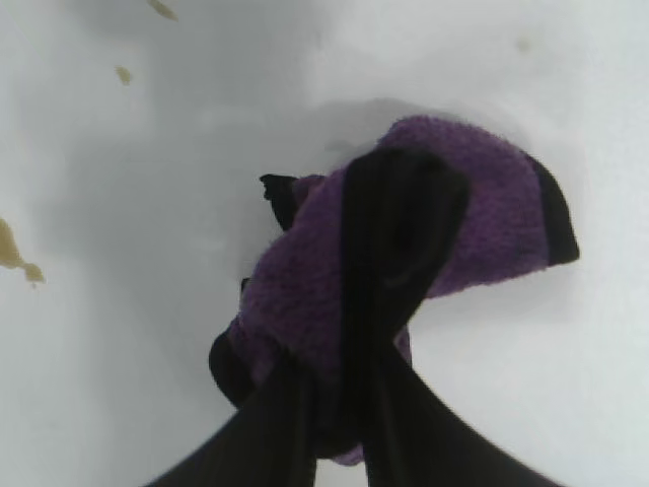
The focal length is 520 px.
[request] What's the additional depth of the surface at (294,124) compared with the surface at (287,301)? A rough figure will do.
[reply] 7 centimeters
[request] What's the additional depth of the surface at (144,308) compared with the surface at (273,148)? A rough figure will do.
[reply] 3 centimeters
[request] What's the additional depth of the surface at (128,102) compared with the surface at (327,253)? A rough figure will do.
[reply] 8 centimeters
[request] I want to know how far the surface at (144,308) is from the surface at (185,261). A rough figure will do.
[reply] 3 centimeters
